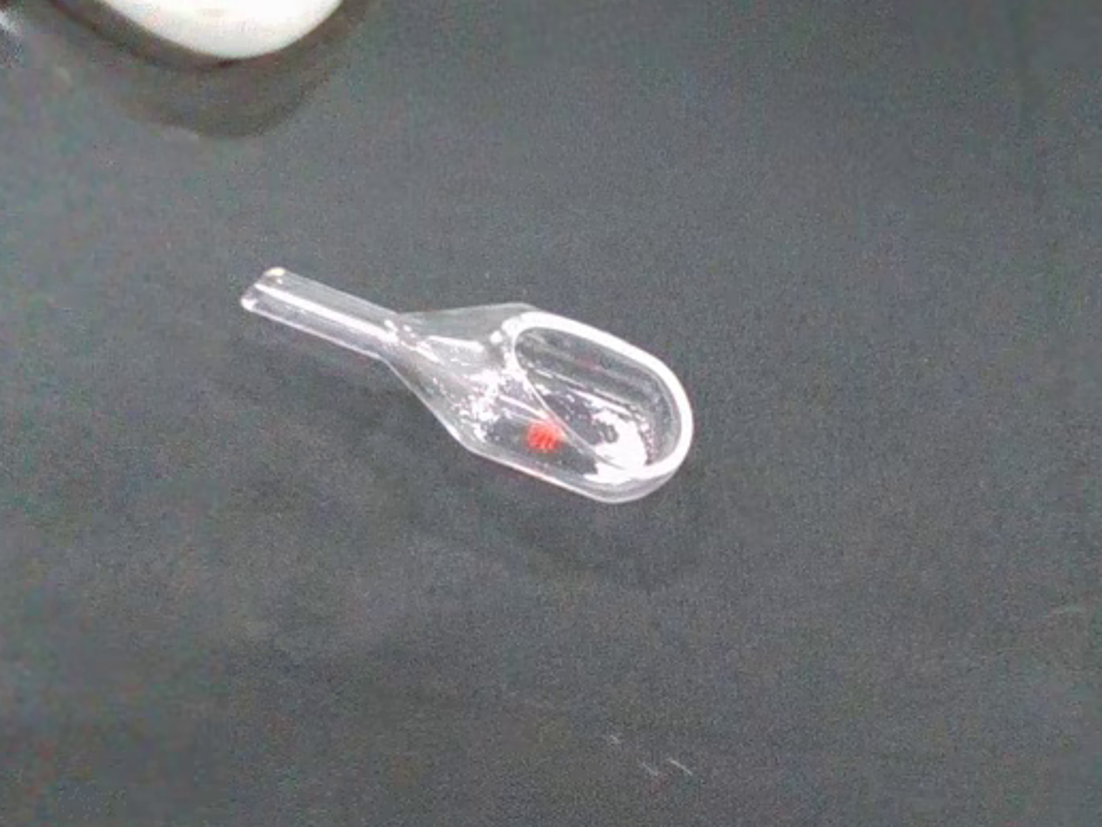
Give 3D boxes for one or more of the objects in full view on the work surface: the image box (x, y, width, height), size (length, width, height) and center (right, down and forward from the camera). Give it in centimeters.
1. clear glass scoop: [241, 269, 451, 233], [10.6, 3.0, 2.7], [-1.9, -0.9, 30.0] cm

